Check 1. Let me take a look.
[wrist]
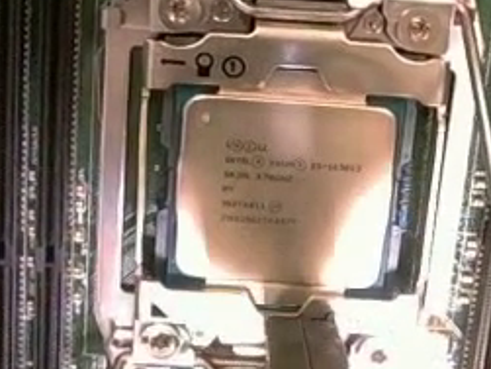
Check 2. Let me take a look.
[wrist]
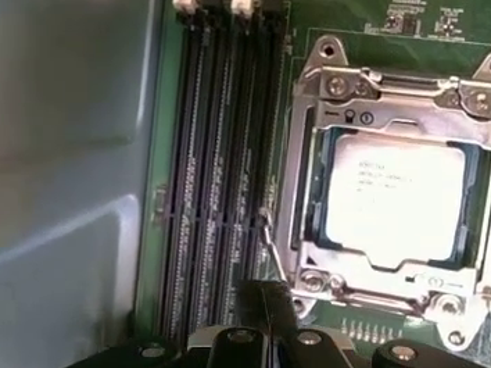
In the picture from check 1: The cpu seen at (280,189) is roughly 4.4 centimetres across.
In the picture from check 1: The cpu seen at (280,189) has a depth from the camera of 15.5 centimetres.
